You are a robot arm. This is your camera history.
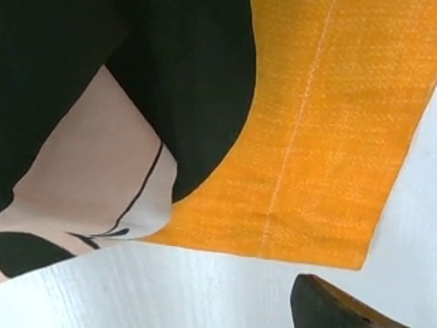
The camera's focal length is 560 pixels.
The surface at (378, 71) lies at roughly 8 inches from the camera.
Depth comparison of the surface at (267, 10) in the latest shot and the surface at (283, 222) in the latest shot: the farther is the surface at (283, 222) in the latest shot.
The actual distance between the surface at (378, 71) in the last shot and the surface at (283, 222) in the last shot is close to 3 inches.
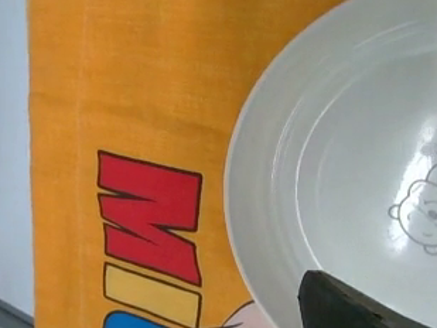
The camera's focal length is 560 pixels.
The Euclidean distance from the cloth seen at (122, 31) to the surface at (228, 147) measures 4 inches.
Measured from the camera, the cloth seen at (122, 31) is 13 inches away.
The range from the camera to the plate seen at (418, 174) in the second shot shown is 10 inches.
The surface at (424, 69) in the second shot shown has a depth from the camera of 10 inches.
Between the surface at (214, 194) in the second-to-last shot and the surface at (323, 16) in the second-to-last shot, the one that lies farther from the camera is the surface at (214, 194) in the second-to-last shot.
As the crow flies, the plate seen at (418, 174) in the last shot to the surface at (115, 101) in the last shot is 7 inches.
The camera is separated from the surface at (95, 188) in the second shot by 14 inches.
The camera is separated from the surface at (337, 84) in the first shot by 8 inches.
